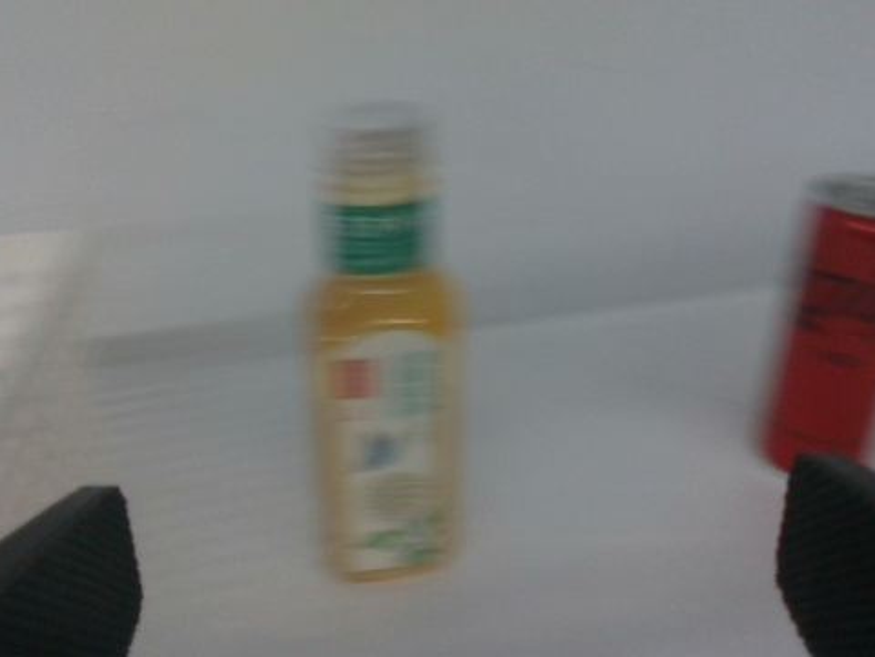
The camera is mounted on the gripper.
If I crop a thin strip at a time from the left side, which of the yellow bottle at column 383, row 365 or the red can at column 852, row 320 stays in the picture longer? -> the red can
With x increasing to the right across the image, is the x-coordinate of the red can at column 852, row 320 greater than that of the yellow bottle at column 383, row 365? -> yes
